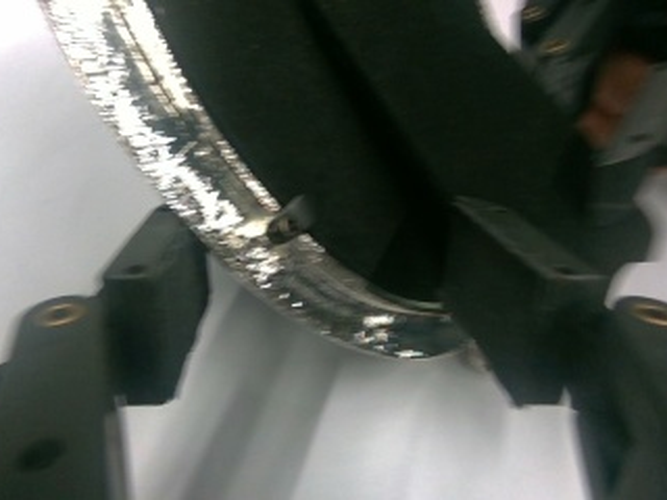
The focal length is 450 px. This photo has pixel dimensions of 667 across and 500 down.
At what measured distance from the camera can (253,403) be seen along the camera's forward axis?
0.379 feet

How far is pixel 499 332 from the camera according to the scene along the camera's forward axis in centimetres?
8.3

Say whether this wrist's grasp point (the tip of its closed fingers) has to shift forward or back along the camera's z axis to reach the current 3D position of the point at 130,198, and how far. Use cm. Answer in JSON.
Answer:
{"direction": "forward", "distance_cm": 2.8}

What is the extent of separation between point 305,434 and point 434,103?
86mm

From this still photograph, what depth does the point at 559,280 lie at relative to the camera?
0.072m

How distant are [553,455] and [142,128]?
14.5 centimetres

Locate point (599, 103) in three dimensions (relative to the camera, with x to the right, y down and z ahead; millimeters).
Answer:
(102, -57, 181)

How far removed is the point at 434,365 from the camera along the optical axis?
0.144 meters

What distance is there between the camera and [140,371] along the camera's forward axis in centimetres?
7.4

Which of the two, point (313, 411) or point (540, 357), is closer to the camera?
point (540, 357)

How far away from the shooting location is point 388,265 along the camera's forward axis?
9.3 centimetres

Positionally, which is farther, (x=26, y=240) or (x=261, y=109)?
(x=26, y=240)

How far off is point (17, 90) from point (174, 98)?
0.357 ft

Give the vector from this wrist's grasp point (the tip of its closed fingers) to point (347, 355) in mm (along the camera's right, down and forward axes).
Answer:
(8, 36, 26)

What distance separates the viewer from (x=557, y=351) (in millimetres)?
76

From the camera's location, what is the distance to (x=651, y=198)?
10.11 inches

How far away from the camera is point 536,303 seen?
0.242 feet

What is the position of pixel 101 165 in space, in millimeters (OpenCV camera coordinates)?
(-74, -27, 139)

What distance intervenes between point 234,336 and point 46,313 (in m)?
0.061

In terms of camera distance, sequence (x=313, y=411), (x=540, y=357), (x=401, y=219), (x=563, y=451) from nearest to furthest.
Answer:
(x=540, y=357) < (x=401, y=219) < (x=313, y=411) < (x=563, y=451)

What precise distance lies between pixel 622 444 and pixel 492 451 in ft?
0.262

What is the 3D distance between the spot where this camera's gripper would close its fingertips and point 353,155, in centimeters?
2.3

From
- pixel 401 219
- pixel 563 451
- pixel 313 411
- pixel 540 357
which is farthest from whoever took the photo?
pixel 563 451

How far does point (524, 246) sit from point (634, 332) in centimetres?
2.1

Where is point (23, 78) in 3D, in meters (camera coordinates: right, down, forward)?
(-0.106, -0.059, 0.146)

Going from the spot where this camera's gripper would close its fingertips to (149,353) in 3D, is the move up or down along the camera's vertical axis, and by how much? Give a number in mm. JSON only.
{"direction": "down", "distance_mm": 22}

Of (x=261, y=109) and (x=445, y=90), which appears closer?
(x=261, y=109)
